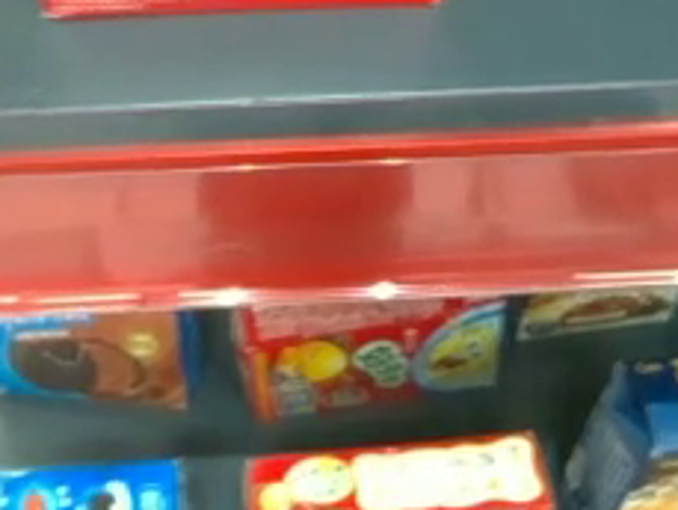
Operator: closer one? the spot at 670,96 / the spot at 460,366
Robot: the spot at 670,96
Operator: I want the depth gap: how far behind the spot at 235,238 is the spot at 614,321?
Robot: approx. 387 millimetres
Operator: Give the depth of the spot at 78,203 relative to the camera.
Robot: approx. 211 millimetres
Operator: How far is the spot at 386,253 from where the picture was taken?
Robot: approx. 222 millimetres
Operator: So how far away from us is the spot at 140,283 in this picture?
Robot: approx. 222 millimetres
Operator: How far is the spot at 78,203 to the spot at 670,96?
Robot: approx. 134 millimetres
